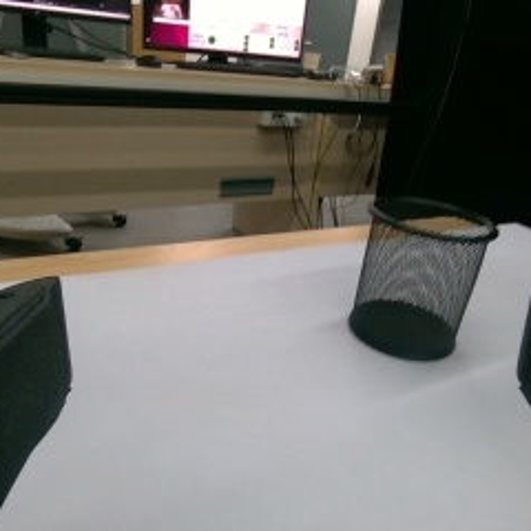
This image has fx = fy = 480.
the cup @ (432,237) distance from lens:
30.8 centimeters.
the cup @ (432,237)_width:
7.5 centimeters.
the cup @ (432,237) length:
12.2 centimeters.
